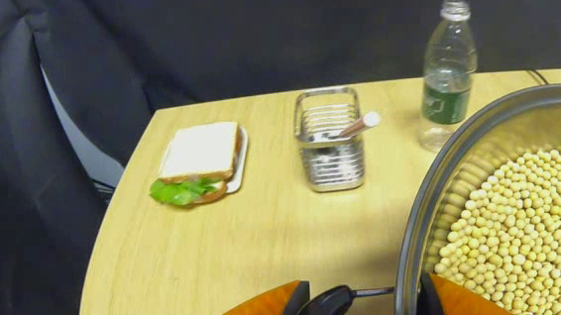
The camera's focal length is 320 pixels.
Camera-to-point (298, 59) range? (Unit: millimeters) Reply in plain English.
Point (298, 59) sits 521 mm from the camera.
Camera distance of point (540, 122)? (Unit: millimeters) Reply in plain English.
The camera is separated from point (540, 122) by 164 mm.
Distance of point (302, 79) from the lens? (Unit: millimeters) Reply in plain English.
Looking through the camera, point (302, 79) is about 558 mm away.
For this image, is point (331, 12) less than 880 mm away from the camera?
yes
Measure the straight-line distance from point (309, 63) to point (455, 156). (Unit: millimeters) Reply in plain English.
From point (309, 63) to point (455, 156) it is 424 mm.
